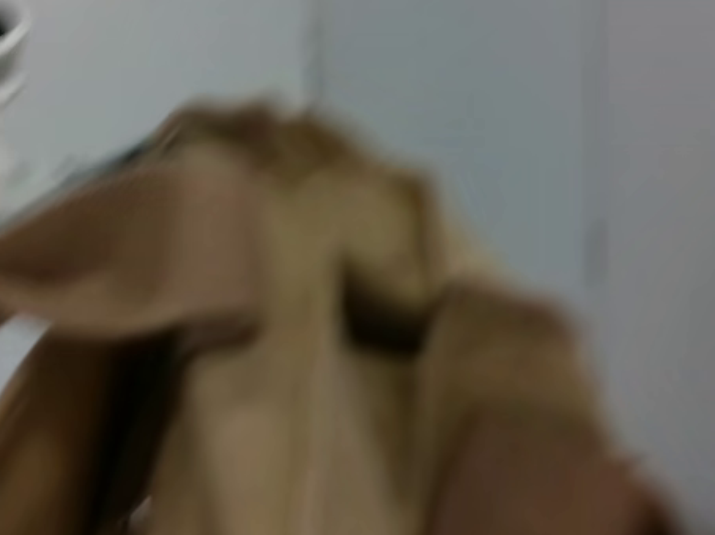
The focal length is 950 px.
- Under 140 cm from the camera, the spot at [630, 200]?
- yes
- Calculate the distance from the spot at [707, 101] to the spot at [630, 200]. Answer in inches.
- about 3.7 in
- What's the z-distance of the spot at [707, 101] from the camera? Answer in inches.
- about 24.5 in
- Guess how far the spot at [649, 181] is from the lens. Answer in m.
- about 0.675 m
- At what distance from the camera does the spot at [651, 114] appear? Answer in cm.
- about 66.3 cm
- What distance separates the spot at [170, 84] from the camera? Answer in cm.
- about 93.2 cm
